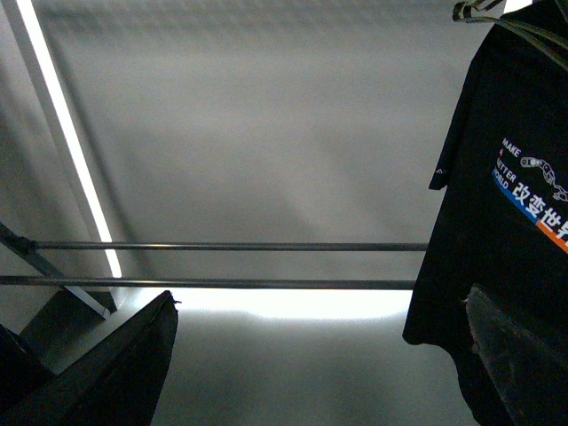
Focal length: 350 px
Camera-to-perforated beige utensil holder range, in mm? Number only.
Perforated beige utensil holder not found.

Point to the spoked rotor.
No spoked rotor in view.

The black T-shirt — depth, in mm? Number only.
567

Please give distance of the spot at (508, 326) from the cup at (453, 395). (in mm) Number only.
No cup in view.

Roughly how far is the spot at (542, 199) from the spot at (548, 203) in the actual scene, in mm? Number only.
10

